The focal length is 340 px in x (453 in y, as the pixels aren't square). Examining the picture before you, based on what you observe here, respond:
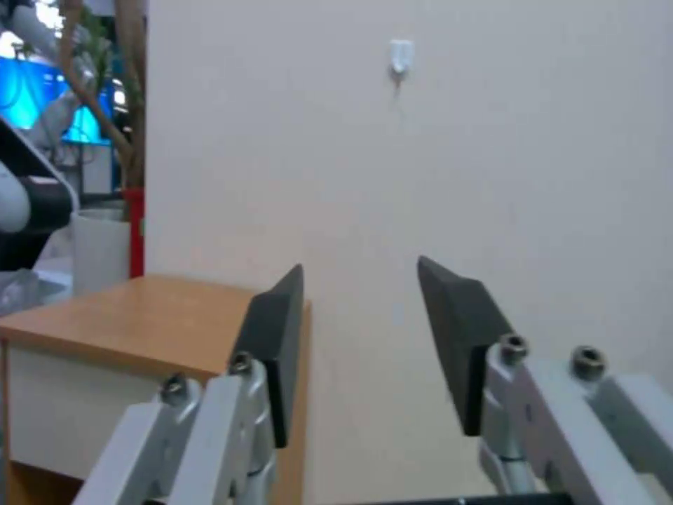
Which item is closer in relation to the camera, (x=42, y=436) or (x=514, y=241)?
(x=42, y=436)

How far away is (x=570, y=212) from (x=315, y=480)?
28.31 inches

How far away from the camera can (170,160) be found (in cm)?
81.5

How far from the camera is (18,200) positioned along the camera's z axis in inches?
50.09

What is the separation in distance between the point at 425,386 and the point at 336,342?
0.212 meters

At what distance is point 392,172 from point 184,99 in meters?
0.500

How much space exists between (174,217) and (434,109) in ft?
2.065

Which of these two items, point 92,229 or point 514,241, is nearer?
point 514,241

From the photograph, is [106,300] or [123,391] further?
[106,300]

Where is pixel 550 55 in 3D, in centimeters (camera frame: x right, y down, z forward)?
(41.3, -29.0, 64.7)

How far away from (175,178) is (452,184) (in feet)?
2.088

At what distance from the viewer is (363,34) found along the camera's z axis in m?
0.707

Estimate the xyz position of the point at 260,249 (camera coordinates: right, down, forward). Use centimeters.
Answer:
(-17.6, -1.2, 79.5)

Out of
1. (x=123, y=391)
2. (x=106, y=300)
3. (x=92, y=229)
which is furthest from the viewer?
(x=92, y=229)

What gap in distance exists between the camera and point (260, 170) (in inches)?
30.56

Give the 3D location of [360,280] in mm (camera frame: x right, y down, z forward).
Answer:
(55, 41, 761)

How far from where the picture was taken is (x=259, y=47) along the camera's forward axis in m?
0.751

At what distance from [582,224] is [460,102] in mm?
302

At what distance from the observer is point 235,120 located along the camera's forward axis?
0.776 metres

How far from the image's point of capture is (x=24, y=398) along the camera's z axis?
502 mm

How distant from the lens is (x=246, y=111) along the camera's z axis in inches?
30.30

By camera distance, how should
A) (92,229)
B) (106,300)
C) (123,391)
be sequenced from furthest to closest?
(92,229) > (106,300) > (123,391)

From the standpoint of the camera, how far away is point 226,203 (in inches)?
31.48
